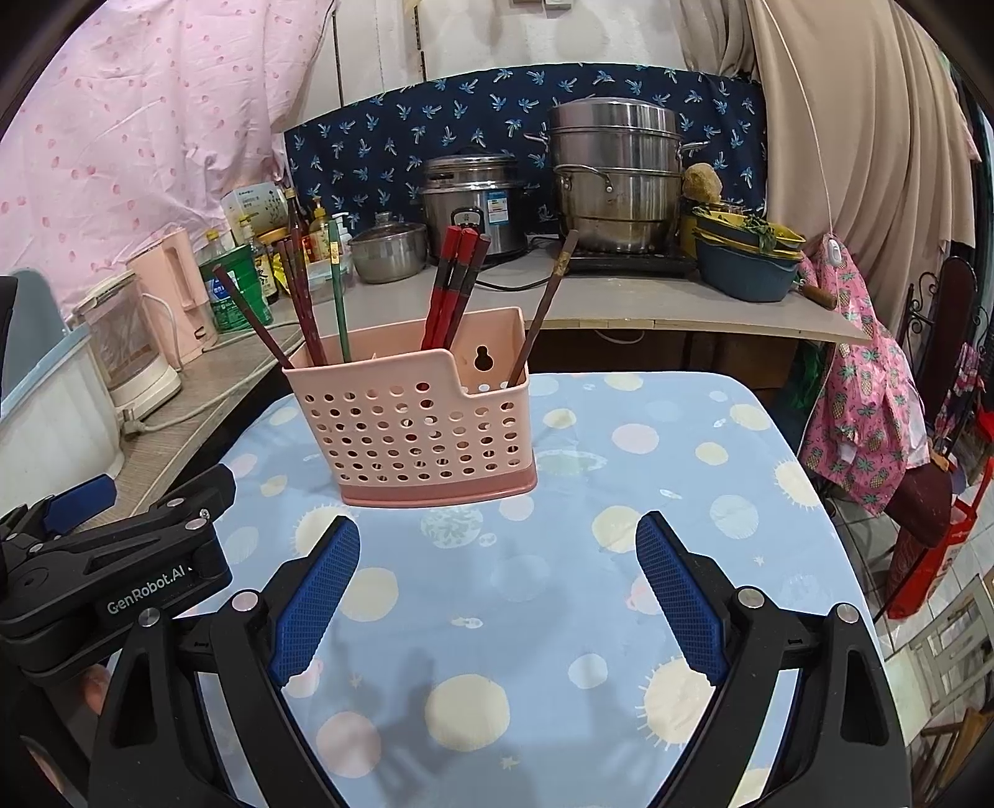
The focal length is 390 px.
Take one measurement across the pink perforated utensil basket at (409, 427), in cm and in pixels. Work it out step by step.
Physical size ≈ 15.9 cm
Edge pixels: (400, 322), (426, 506)
Apparent size = √((426 - 400)² + (506 - 322)²) = 186 px
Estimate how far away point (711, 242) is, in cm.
58.1
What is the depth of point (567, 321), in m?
0.553
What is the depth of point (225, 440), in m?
0.437
